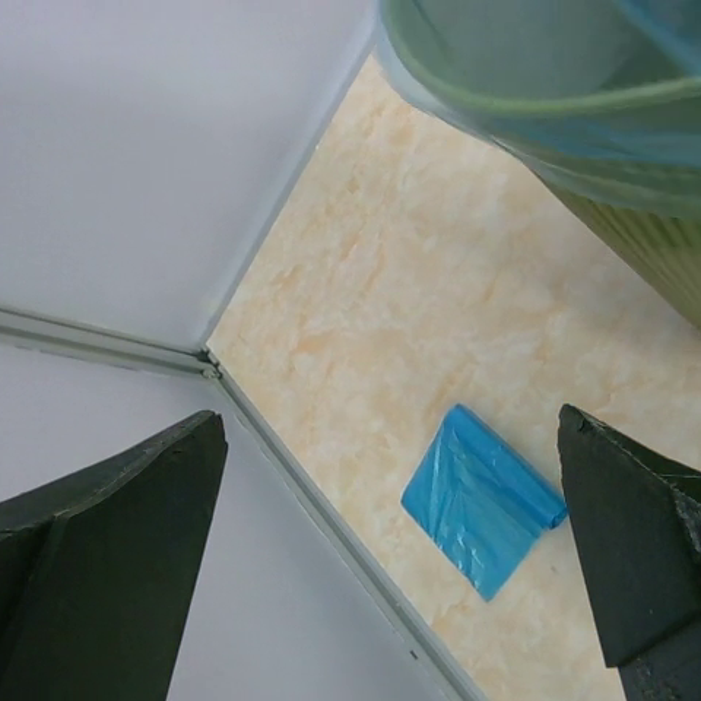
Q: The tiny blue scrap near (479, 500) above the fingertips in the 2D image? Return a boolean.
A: False.
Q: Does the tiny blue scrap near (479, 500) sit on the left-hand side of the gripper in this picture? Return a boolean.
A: False
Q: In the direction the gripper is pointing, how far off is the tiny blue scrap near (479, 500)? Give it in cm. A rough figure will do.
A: Estimated 12 centimetres.
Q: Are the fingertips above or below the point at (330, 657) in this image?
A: In the image, the fingertips are above the point at (330, 657).
